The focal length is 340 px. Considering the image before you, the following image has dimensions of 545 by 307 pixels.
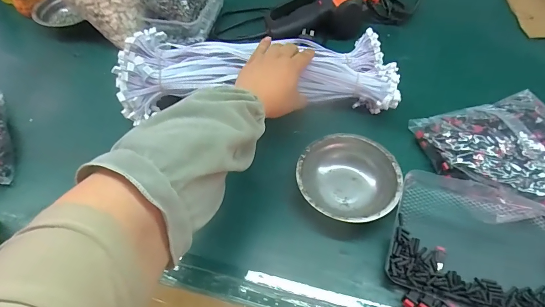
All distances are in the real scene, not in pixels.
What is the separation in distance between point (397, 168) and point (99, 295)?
1.154ft

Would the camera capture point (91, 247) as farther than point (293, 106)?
No

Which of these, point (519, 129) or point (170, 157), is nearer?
point (170, 157)

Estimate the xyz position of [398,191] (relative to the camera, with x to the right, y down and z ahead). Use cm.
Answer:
(15.2, 4.6, 40.6)

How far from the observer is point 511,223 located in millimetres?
392

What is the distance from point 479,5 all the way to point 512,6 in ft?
0.23

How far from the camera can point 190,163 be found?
264 millimetres

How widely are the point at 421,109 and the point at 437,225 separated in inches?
8.74

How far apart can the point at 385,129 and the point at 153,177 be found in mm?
384

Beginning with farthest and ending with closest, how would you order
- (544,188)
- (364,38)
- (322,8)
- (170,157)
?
(322,8) → (364,38) → (544,188) → (170,157)

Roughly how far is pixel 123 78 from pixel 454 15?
2.070 ft

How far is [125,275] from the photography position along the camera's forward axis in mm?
207

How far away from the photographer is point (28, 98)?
556 mm

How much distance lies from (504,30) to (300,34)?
0.39 m

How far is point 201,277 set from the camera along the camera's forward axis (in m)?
0.39

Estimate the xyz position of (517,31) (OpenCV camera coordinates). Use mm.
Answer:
(460, -228, 635)

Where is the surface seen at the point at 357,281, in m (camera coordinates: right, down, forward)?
(0.096, 0.145, 0.384)

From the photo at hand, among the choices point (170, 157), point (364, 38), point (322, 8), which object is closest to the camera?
point (170, 157)

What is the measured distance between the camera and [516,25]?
64.7 centimetres

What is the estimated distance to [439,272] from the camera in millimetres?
376

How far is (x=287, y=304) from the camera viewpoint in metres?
0.37

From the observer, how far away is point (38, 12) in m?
0.63
